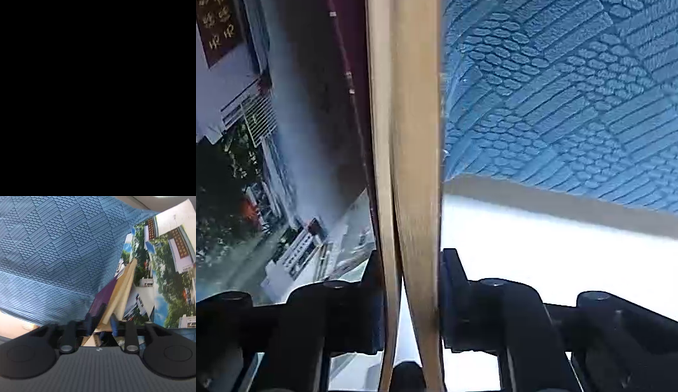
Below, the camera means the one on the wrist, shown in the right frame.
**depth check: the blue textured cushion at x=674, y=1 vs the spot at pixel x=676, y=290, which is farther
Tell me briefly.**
Probably the spot at pixel x=676, y=290.

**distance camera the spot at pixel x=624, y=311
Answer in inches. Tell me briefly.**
Its depth is about 3.5 in.

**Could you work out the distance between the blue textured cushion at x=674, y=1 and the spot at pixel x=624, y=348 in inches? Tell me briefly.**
Approximately 10.9 in.

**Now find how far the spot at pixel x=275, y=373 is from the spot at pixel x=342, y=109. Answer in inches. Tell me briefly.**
About 6.0 in.

